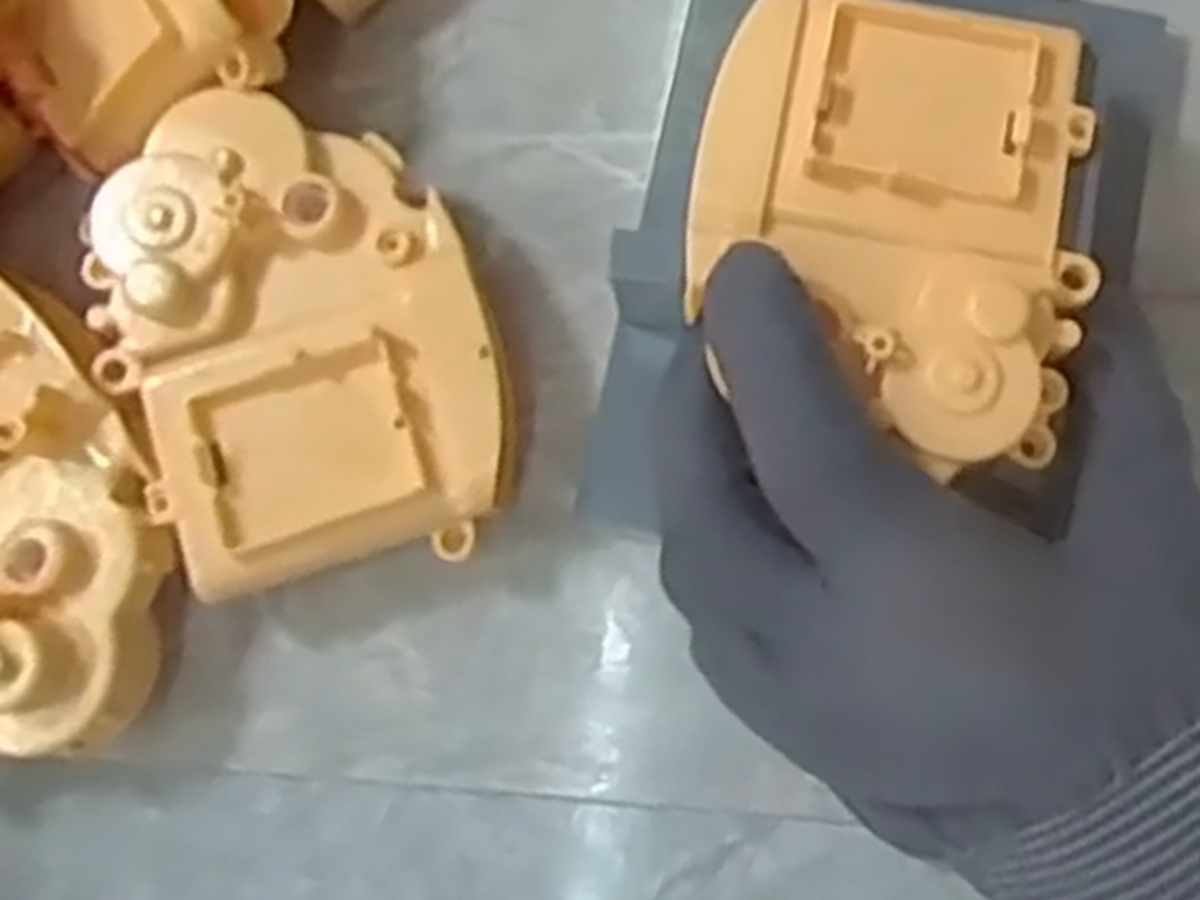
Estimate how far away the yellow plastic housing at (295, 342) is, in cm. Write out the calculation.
Endpoints: (218, 86), (218, 602)
Real size ~ 10.6 cm
Size in the image = 602 - 86 = 516 px
Focal length ~ 1370 px
Distance from the camera = focal length * real size / size in the image = 1370 * 10.6 / 516 = 28.1 cm
